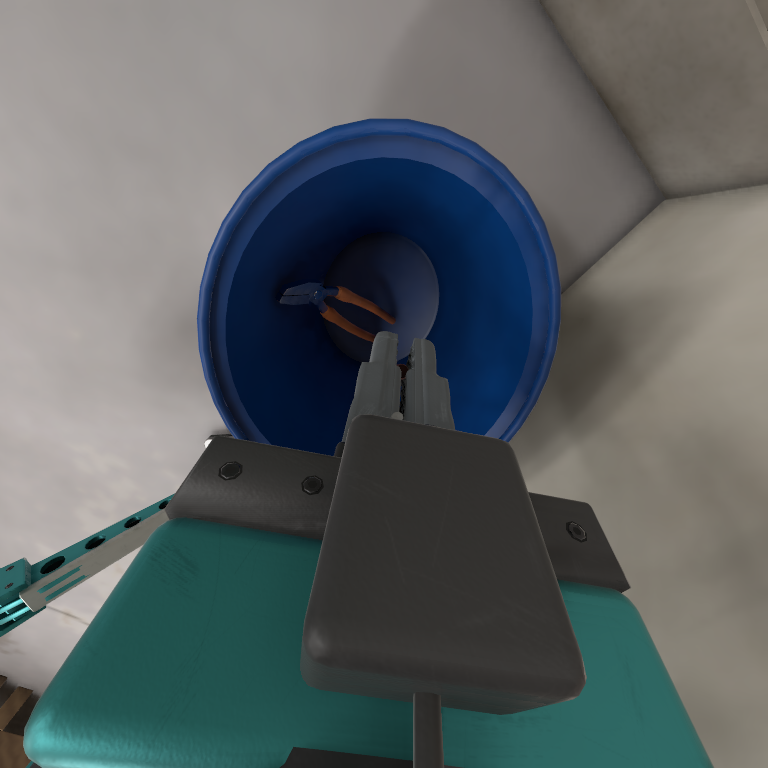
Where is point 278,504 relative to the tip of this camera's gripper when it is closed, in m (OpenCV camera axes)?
(-0.030, 0.038, -0.095)

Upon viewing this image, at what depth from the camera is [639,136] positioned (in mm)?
425

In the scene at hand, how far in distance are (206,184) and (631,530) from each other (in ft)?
2.187

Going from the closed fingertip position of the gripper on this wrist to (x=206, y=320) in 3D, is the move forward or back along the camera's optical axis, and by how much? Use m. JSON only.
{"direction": "forward", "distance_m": 0.096}

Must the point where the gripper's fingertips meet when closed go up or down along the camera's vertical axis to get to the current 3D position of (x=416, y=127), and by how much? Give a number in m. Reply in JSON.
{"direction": "up", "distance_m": 0.154}

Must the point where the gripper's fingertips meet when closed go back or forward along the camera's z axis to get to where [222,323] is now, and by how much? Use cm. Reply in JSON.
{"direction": "forward", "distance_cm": 11.0}

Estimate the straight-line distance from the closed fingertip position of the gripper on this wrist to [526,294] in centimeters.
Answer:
17.2

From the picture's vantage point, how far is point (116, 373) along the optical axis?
0.596 metres

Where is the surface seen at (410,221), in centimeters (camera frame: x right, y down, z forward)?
(3.4, -20.7, 39.2)

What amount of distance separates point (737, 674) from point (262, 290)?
432 mm

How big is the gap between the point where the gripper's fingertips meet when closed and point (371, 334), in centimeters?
37.3

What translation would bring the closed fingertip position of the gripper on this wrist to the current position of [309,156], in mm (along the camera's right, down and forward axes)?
(-60, -146, 57)

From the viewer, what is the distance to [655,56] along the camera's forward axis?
33.6 centimetres

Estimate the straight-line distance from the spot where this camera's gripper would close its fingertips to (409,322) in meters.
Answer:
0.409

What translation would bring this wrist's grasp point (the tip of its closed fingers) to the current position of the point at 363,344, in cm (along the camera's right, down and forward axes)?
(-4.6, -6.0, 41.2)

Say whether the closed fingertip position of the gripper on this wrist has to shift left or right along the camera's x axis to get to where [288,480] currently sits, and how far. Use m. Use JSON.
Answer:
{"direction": "left", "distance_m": 0.029}

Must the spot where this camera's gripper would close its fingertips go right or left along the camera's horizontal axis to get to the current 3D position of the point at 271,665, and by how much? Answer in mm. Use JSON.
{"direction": "left", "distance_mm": 24}

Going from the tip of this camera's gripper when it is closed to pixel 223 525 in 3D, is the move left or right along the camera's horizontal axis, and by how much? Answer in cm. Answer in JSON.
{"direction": "left", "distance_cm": 3.9}

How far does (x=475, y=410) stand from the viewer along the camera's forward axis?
349 mm

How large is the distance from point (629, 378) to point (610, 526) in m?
0.162
